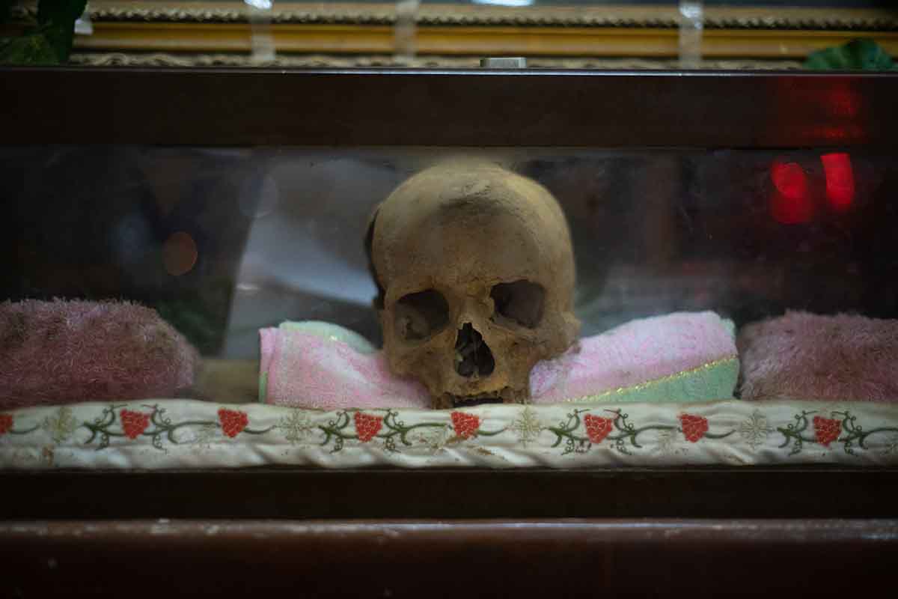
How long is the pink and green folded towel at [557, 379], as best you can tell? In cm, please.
35.8 centimeters
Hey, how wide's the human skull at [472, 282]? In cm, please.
14.1 centimeters
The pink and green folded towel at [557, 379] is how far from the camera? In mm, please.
1031 millimeters
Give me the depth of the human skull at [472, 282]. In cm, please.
98.1 centimeters
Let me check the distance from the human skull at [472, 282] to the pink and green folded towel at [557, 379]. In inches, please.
4.3 inches
